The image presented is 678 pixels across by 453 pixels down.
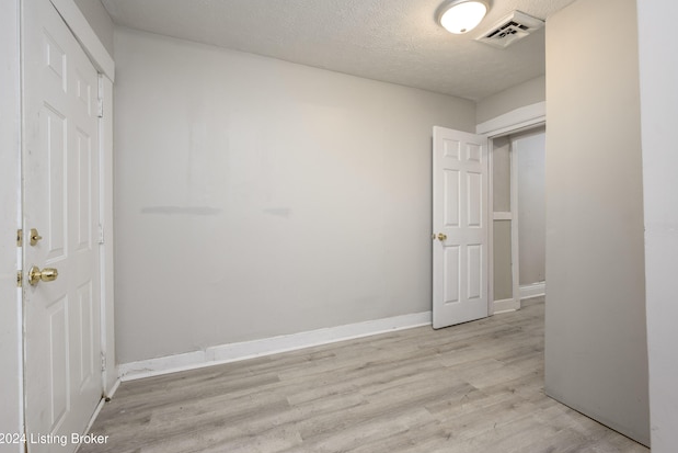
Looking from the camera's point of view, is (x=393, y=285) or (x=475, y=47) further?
(x=393, y=285)

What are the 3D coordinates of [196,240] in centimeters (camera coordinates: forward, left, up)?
(224, 112, -11)

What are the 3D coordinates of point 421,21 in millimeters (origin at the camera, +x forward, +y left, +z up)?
(2028, -581, 1454)

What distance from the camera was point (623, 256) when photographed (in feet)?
5.14

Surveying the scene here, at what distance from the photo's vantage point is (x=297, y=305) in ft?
8.50

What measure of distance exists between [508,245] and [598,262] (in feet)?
6.86

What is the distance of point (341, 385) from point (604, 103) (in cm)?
236

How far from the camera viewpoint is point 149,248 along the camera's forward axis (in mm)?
2118

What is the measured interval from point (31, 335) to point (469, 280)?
3.40 m

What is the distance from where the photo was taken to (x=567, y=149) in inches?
71.4

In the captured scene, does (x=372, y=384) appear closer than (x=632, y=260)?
No

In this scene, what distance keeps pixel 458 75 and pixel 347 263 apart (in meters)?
2.17

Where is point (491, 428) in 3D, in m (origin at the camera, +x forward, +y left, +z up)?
(1.58, -0.83, -1.11)

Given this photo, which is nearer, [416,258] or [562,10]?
[562,10]

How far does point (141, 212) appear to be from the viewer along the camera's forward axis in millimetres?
2099

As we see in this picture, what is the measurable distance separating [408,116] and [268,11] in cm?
171

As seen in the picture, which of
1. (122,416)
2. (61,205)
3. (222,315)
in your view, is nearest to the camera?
(61,205)

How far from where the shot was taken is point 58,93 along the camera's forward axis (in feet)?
4.19

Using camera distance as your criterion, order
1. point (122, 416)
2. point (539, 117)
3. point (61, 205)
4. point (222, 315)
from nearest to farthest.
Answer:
1. point (61, 205)
2. point (122, 416)
3. point (222, 315)
4. point (539, 117)

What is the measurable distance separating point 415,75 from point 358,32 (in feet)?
3.00

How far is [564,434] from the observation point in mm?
1545

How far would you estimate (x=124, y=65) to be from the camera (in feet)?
6.70

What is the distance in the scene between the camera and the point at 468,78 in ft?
9.57
